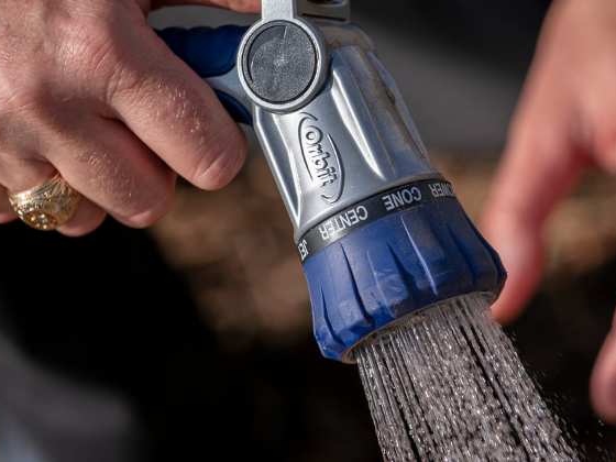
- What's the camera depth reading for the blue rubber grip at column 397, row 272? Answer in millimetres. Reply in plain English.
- The image puts the blue rubber grip at column 397, row 272 at a depth of 321 mm.
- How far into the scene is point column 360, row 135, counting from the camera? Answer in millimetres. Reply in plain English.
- The distance from the camera to point column 360, row 135 comes out to 336 mm.
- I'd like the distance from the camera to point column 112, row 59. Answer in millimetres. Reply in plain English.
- Point column 112, row 59 is at a depth of 359 mm.
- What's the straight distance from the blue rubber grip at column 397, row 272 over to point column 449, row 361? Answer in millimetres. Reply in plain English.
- In the real scene, the blue rubber grip at column 397, row 272 and point column 449, row 361 are separated by 47 mm, point to point.
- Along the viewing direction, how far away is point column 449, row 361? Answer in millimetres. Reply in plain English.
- Point column 449, row 361 appears at a camera distance of 354 mm.
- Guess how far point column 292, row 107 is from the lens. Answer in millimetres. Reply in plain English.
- Point column 292, row 107 appears at a camera distance of 341 mm.
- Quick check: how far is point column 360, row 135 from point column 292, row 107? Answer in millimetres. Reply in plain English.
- The straight-line distance between point column 360, row 135 and point column 292, row 107 is 24 mm.
